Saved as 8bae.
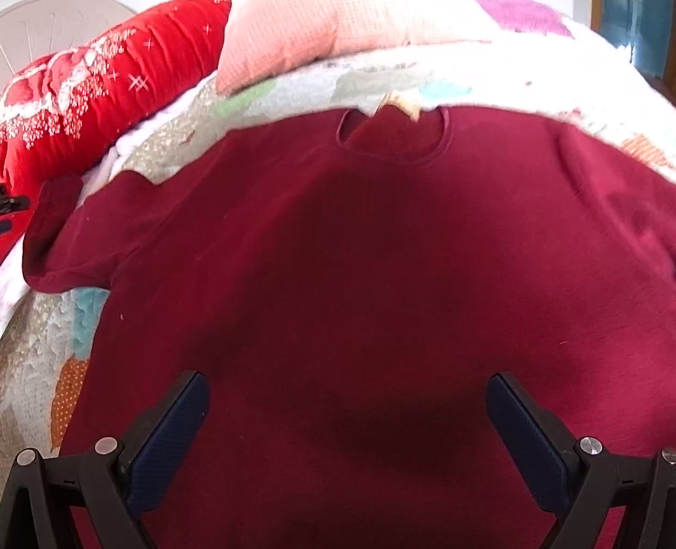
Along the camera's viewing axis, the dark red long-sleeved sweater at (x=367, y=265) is 16.8cm out.
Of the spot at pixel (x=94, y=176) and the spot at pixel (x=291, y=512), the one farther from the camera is the spot at pixel (x=94, y=176).
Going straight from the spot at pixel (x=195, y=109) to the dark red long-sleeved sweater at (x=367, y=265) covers 40.9cm.
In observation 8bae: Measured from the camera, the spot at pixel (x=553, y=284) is 13.9cm away.
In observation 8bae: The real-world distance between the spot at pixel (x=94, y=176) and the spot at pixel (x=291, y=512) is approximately 53.3cm.
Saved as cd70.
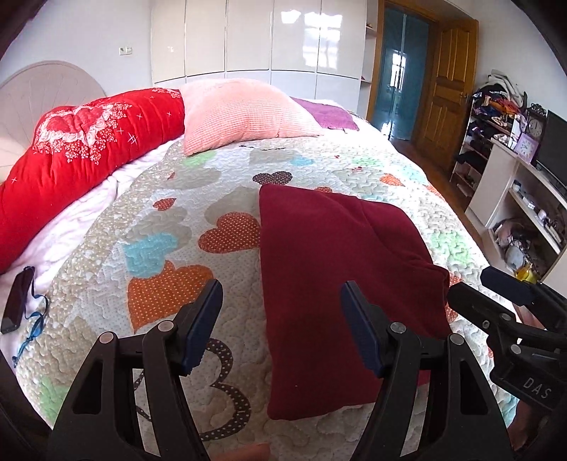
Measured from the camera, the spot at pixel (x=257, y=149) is 53.5cm away.
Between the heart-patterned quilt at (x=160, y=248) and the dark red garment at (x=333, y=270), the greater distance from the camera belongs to the heart-patterned quilt.
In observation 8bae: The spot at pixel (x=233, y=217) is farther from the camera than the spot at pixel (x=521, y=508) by 12.8cm.
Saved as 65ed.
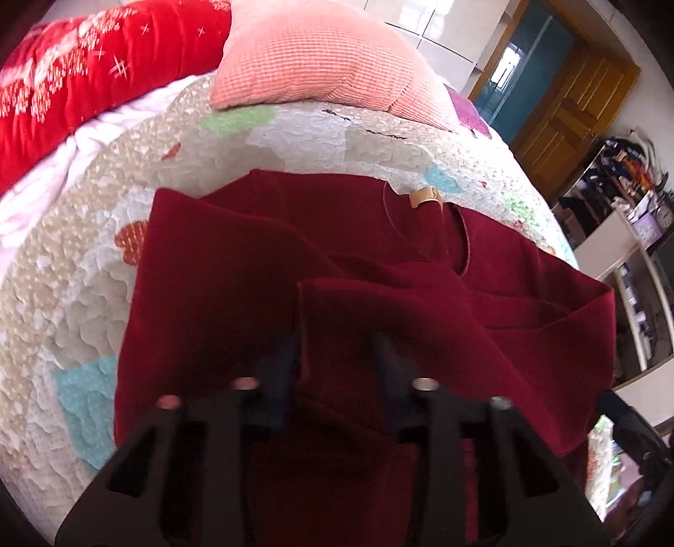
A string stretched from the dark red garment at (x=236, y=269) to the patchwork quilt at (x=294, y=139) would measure 18.6cm.
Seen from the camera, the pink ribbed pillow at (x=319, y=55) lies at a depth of 23.5cm.
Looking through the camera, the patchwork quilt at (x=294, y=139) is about 24.7cm away.
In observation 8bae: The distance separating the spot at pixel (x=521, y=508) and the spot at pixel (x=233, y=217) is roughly 22.5cm.
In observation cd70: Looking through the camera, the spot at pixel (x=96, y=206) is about 36.4cm away.
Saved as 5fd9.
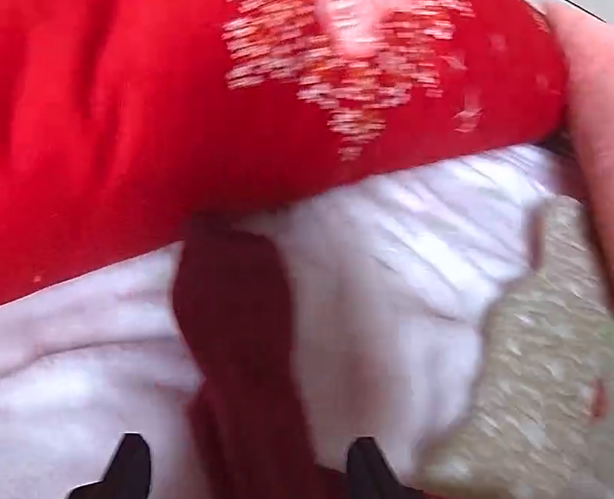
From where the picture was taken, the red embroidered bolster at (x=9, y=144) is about 11.9cm away.
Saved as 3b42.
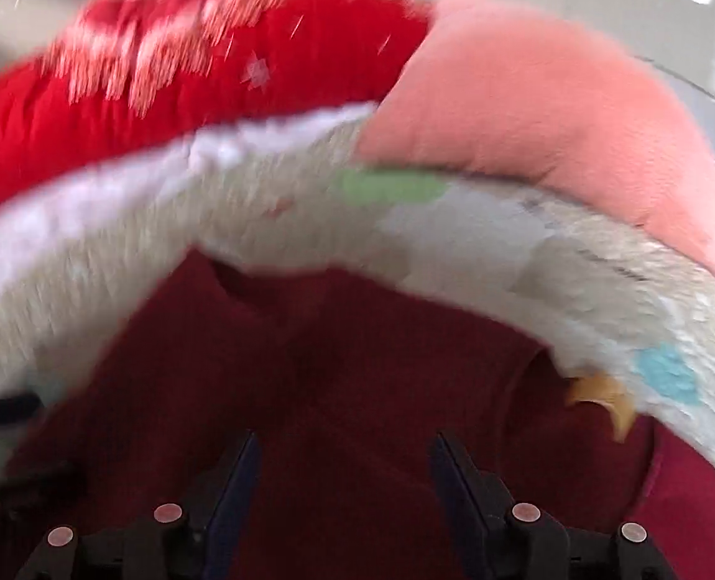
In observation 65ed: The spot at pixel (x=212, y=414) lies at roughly 6.1cm from the camera.
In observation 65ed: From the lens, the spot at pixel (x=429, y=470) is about 4.5cm away.
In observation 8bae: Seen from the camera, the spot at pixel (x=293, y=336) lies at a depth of 15.1cm.
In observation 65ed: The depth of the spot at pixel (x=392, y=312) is 12.5cm.
